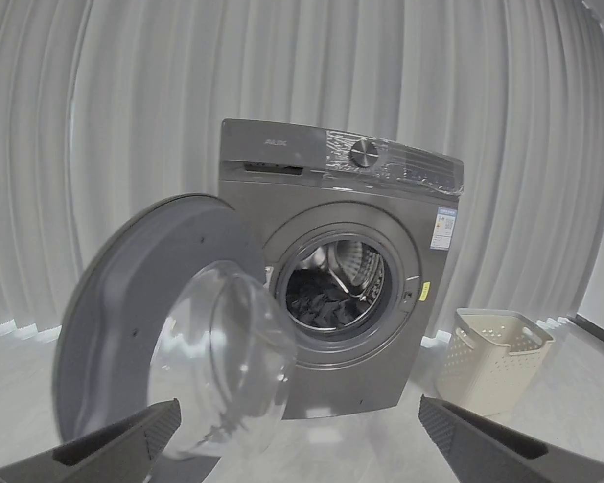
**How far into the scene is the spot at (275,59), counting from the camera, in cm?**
87.4 cm, roughly.

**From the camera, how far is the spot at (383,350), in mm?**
The depth is 679 mm.

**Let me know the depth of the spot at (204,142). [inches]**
About 35.5 in.

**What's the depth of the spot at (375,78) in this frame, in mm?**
919 mm, roughly.

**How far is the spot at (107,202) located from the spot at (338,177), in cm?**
They're about 87.2 cm apart.

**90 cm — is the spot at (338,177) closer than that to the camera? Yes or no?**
Yes

